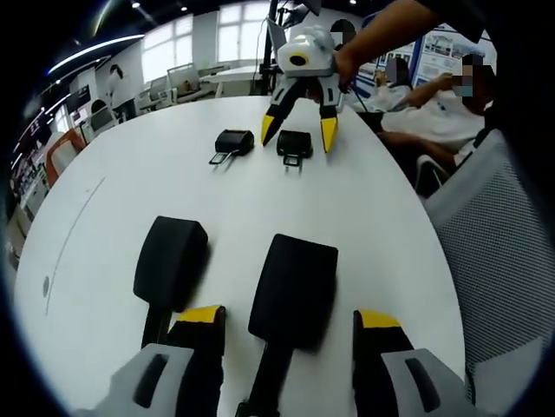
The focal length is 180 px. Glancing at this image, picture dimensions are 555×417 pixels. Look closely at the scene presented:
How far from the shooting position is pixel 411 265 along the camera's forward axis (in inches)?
6.11

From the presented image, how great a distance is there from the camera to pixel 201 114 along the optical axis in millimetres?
390

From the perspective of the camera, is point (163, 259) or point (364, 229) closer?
point (163, 259)

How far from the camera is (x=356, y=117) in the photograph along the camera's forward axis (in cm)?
44.3

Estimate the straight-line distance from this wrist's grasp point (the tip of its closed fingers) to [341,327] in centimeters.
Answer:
4.2

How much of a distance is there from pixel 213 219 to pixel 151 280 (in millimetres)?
87

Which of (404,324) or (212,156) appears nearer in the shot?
(404,324)

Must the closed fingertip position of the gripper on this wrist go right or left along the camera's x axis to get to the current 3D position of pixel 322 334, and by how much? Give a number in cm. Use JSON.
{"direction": "right", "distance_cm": 2.3}

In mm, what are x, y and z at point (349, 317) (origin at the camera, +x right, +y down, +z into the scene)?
(49, 71, 124)

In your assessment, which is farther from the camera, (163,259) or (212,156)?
(212,156)

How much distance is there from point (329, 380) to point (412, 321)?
8.9 centimetres

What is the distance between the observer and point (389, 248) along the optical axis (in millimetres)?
167

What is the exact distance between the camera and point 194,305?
12.1cm

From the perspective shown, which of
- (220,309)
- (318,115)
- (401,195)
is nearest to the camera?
(220,309)

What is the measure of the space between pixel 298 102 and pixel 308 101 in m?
0.042

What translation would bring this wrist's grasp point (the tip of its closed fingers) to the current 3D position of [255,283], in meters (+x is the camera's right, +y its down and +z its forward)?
(-0.027, -0.013, 0.022)

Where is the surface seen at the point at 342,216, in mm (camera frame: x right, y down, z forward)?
(60, -9, 189)

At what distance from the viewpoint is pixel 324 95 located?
0.729 ft

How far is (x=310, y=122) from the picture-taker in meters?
0.365

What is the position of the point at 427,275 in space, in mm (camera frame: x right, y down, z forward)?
(151, 54, 148)

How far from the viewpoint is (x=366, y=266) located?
0.503 ft

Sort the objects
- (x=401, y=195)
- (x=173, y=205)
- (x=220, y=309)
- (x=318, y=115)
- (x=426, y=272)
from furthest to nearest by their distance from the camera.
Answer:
(x=318, y=115) → (x=401, y=195) → (x=173, y=205) → (x=426, y=272) → (x=220, y=309)

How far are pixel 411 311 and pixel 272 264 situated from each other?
0.133 m

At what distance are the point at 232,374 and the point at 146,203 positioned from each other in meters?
0.208

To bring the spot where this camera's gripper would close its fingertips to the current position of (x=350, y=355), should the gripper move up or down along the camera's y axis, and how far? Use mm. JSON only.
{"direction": "down", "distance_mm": 37}

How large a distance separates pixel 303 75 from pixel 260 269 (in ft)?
0.924

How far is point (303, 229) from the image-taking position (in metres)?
0.174
